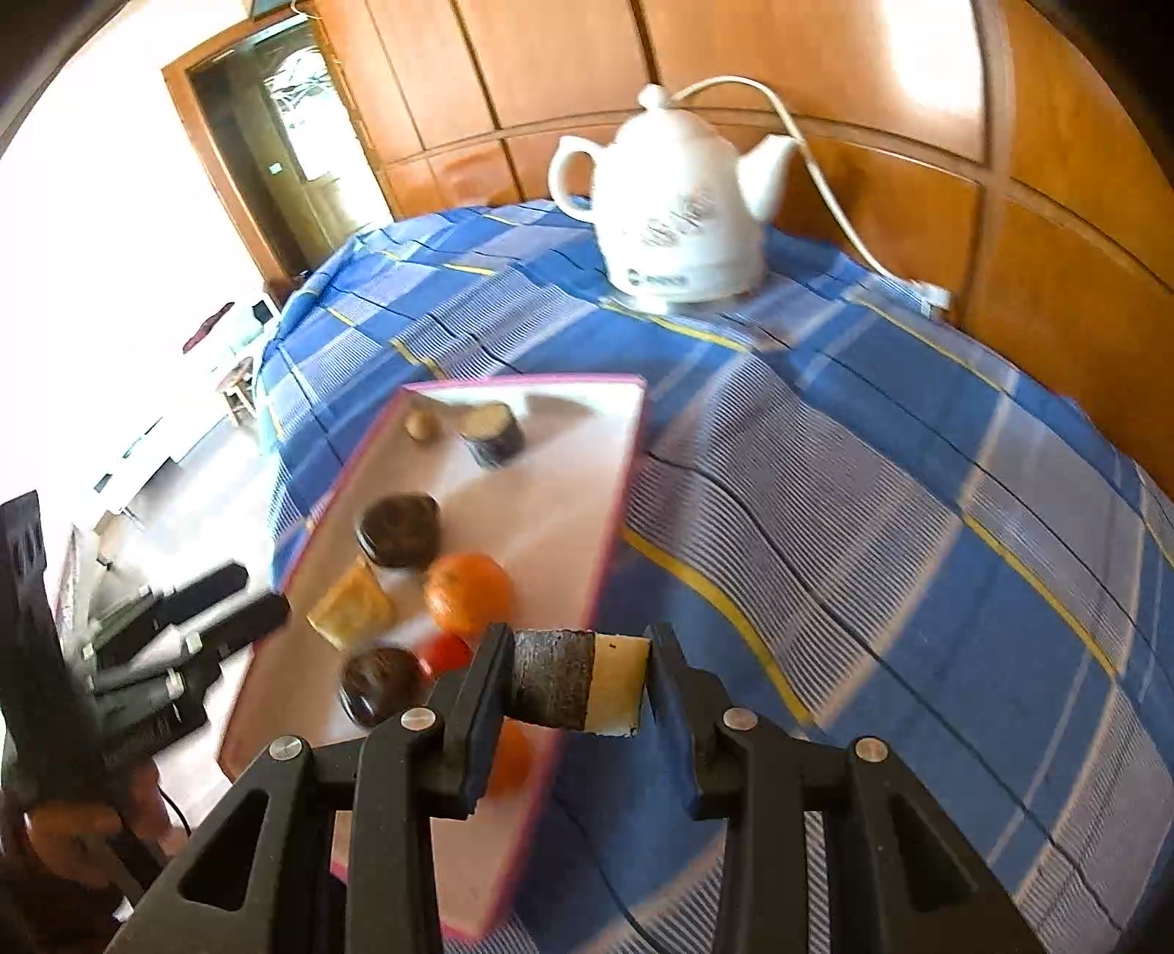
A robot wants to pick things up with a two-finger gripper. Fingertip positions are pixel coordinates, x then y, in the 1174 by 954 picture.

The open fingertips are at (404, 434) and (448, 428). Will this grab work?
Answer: Yes

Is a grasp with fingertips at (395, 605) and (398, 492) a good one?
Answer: No

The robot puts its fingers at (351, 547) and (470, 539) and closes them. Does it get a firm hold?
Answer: Yes

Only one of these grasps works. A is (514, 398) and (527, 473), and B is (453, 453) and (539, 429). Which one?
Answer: B

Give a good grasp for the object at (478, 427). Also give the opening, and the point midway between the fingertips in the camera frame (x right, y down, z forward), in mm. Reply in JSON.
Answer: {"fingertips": [[456, 460], [534, 420]], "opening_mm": 56, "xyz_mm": [-53, -46, 282]}

